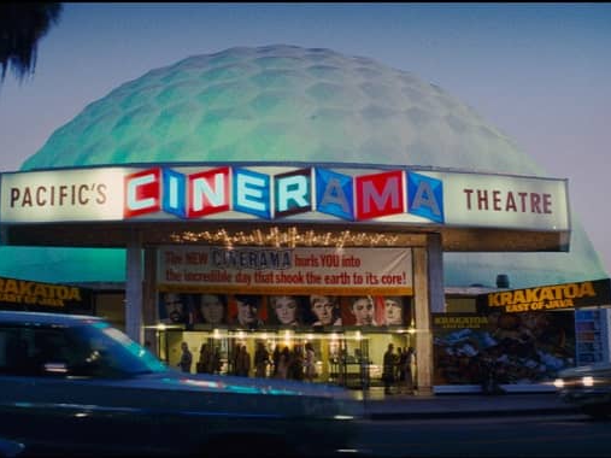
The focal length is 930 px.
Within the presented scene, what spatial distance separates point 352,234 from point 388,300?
3.24 metres

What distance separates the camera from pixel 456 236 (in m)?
27.2

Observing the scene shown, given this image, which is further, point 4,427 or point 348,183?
point 348,183

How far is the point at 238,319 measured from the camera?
27.7 metres

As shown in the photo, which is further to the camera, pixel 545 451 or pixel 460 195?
pixel 460 195

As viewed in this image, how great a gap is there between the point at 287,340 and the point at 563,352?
9.78 m

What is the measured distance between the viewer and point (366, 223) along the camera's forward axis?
76.2 ft

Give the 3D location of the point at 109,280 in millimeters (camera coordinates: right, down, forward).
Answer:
(-7060, 1841, 33185)

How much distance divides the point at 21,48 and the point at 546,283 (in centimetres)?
2298

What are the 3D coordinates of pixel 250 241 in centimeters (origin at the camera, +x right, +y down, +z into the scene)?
(-162, 37, 2705)

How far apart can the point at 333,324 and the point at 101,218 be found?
8.69m

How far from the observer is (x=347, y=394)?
8.05m

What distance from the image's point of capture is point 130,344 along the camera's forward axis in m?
8.45

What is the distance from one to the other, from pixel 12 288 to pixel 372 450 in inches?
580

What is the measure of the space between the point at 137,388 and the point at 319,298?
67.7 feet

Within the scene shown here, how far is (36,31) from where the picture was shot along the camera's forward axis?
23857mm

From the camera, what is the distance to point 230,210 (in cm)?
2238

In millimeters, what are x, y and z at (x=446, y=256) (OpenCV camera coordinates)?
(5511, 1060, 36361)

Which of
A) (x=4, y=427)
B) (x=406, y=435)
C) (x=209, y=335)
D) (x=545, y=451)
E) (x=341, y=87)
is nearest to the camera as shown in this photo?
(x=4, y=427)

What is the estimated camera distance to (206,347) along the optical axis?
91.7ft

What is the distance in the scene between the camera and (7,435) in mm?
7580

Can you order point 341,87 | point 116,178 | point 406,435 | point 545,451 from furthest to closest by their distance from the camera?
point 341,87, point 116,178, point 406,435, point 545,451

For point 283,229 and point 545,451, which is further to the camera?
point 283,229
